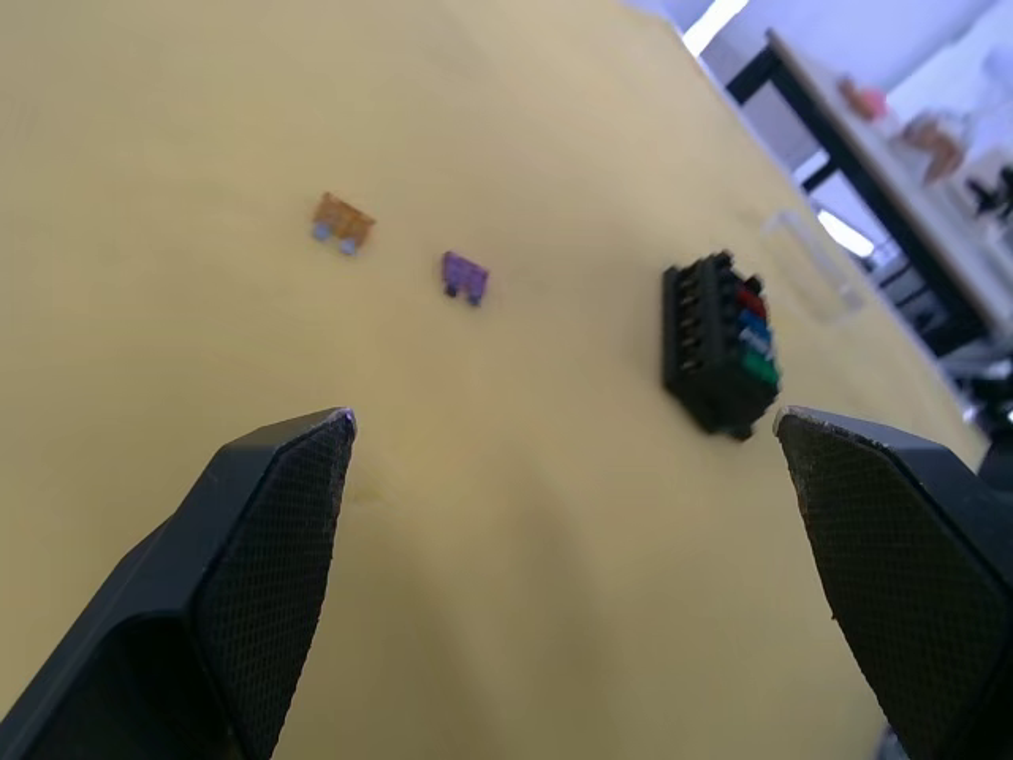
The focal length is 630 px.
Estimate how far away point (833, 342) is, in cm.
45.3
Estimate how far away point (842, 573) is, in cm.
8.4
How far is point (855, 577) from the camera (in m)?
0.081
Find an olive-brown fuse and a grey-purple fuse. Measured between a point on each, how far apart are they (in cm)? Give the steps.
Olive-brown fuse: pixel (344, 224), depth ≈ 20.8 cm
Grey-purple fuse: pixel (462, 277), depth ≈ 22.7 cm
Offset in the image plane ≈ 4.1 cm
Depth offset = 22.7 − 20.8 = 1.9 cm
Straight-line distance = √(offset in the image plane² + depth offset²) = √(4.1² + 1.9²) = 4.5 cm
